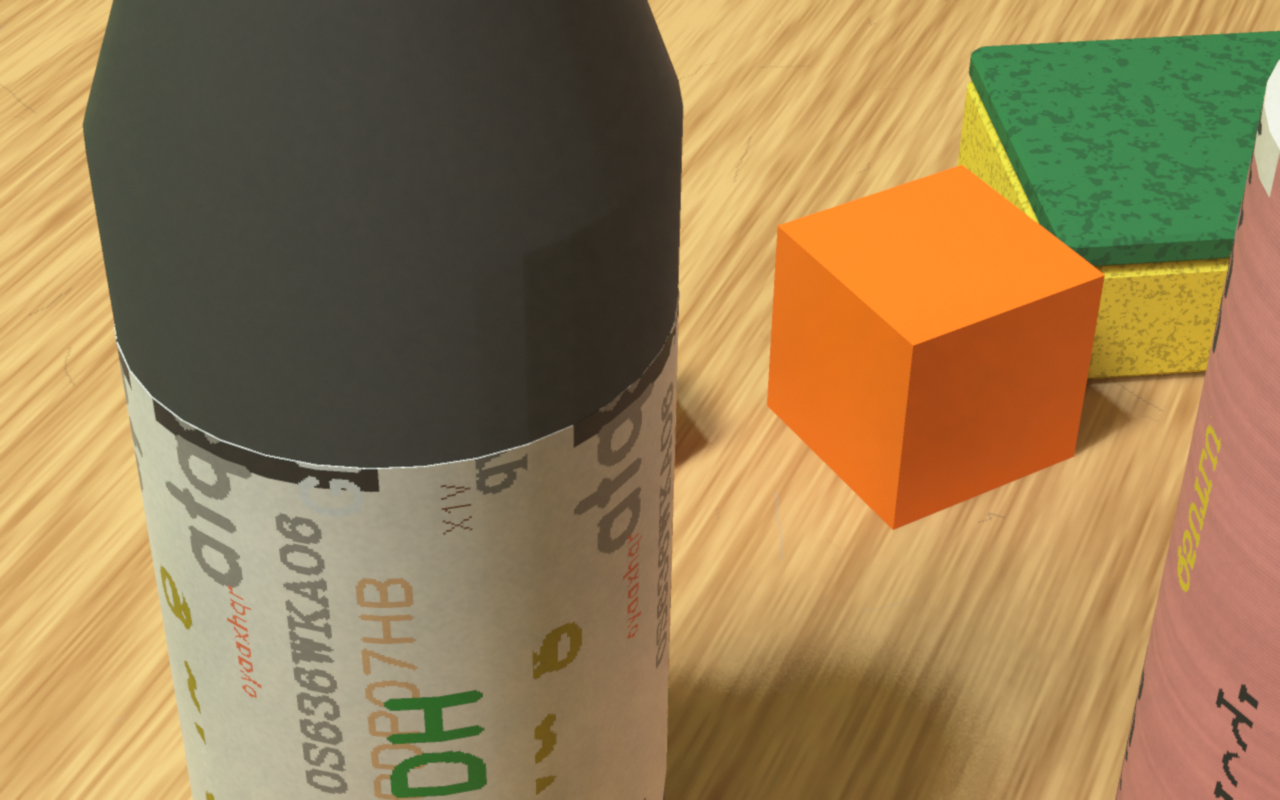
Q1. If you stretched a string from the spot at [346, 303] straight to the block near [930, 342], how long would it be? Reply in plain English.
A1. That's roughly 6.8 in.

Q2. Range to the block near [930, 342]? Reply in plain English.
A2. It's roughly 14.2 in from the lens.

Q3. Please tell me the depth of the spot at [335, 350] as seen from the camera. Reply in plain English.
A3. It's 8.2 in away.

